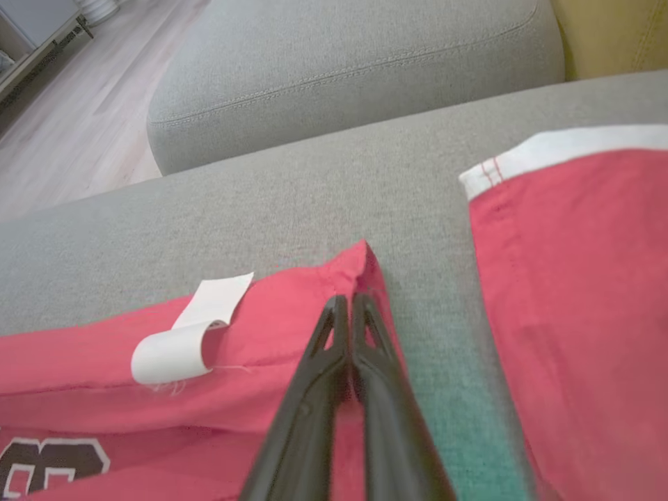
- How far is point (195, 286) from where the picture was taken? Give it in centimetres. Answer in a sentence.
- The distance between the lens and point (195, 286) is 20.3 cm.
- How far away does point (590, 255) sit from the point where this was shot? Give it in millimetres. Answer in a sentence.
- Relative to the camera, point (590, 255) sits at a depth of 110 mm.
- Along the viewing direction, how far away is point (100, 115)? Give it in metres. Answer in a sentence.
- The camera is separated from point (100, 115) by 1.533 m.
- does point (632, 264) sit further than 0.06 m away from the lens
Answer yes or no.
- Yes.
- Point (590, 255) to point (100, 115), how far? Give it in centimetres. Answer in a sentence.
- The estimated distance from point (100, 115) to point (590, 255) is 188.5 cm.
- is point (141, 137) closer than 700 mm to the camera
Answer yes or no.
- No.
